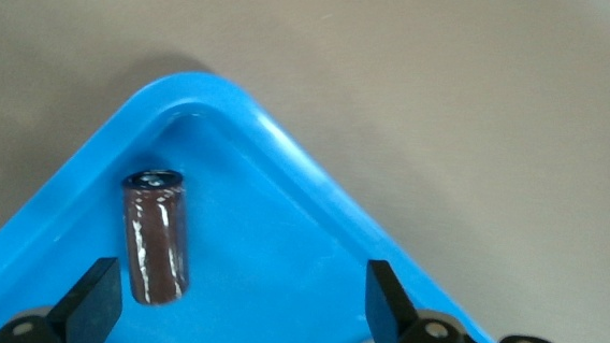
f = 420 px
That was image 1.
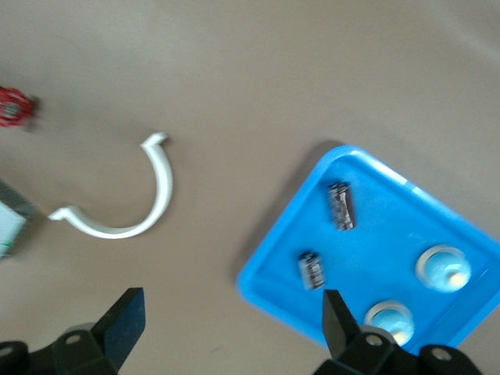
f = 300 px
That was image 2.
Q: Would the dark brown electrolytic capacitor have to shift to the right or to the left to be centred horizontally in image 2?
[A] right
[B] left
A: B
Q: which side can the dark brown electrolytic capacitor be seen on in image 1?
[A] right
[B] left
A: B
